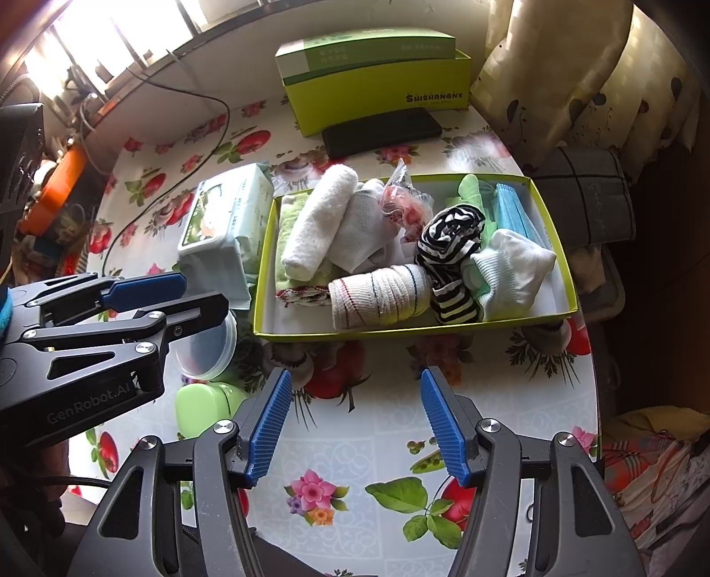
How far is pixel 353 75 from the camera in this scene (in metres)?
0.276

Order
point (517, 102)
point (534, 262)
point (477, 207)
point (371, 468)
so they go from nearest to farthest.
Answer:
point (534, 262) → point (371, 468) → point (477, 207) → point (517, 102)

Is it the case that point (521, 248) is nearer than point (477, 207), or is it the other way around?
point (521, 248)

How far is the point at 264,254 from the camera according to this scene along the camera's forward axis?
250 millimetres

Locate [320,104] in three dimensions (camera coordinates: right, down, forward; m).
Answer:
(-0.048, -0.282, 0.313)

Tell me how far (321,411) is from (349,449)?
0.136 ft

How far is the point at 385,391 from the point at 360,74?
38.7 cm

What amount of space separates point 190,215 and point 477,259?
28.8 centimetres

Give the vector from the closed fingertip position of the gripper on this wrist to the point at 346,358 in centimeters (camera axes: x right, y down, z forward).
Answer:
(-0.8, 1.3, 10.7)

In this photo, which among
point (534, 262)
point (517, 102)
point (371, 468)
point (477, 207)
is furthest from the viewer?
point (517, 102)

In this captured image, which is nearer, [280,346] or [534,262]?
[534,262]

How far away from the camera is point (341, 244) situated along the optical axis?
0.726 feet

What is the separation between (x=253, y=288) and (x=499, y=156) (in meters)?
0.341

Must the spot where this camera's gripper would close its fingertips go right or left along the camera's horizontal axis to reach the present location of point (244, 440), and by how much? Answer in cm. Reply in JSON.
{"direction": "left", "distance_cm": 3.4}

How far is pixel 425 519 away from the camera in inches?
6.78

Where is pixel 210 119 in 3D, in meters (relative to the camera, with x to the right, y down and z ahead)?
(-0.320, -0.405, 0.442)

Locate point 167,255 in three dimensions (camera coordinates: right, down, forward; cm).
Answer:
(-27.5, -6.8, 32.9)

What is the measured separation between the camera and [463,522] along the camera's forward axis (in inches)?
6.47

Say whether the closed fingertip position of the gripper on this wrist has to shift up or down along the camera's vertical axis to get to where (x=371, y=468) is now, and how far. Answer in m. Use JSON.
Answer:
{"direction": "down", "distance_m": 0.104}

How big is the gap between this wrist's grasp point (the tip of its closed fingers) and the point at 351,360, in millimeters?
107

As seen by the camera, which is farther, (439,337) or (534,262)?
(439,337)

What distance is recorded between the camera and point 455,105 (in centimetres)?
33.4

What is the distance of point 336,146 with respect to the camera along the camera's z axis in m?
0.327

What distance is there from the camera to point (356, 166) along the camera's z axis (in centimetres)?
31.8

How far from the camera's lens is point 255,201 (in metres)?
0.261

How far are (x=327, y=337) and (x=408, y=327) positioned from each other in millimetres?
67

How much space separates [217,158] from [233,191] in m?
0.233
